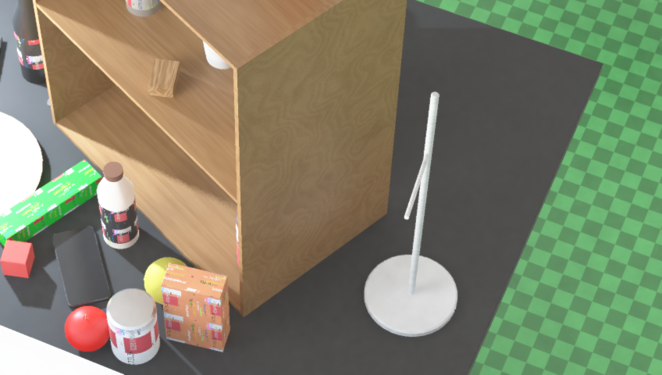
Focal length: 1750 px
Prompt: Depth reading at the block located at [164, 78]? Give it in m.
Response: 2.58 m

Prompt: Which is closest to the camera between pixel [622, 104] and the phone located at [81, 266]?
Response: The phone located at [81, 266]

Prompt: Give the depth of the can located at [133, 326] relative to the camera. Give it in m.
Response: 2.59 m

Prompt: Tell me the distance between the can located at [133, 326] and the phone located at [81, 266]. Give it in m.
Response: 0.22 m

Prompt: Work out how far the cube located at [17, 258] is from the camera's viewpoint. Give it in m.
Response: 2.74 m

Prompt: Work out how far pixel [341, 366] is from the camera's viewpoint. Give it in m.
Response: 2.69 m

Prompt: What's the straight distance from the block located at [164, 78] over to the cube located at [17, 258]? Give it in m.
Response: 0.40 m

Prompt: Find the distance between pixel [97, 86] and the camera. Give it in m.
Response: 2.95 m

